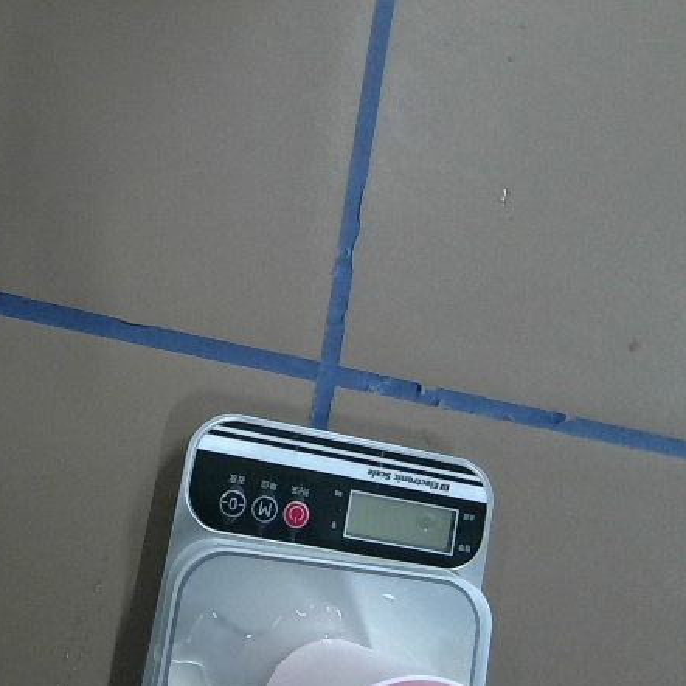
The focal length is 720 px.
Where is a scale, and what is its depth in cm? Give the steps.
Location: (311, 534)
Edge pixels: (163, 575), (490, 634)
Span in pixels = √((490 - 163)² + (634 - 575)²) = 332 px
Physical span ≈ 14.7 cm
Depth = focal length × physical span / span in pixels = 720 × 14.7 / 332 = 31.9 cm
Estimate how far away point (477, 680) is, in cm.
31.8
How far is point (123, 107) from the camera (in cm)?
33.7
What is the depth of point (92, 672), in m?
0.316
